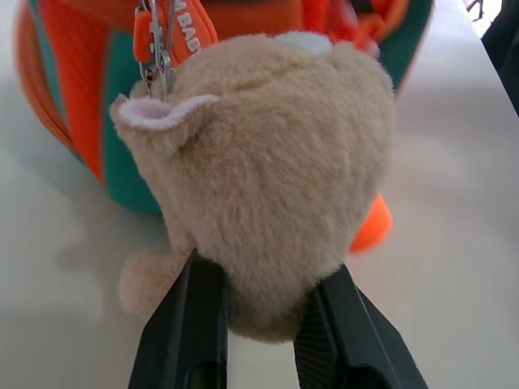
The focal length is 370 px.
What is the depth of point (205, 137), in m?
0.072
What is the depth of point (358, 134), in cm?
7.2
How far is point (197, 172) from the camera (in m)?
0.072
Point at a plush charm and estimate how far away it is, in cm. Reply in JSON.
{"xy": [268, 180], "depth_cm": 6.9}
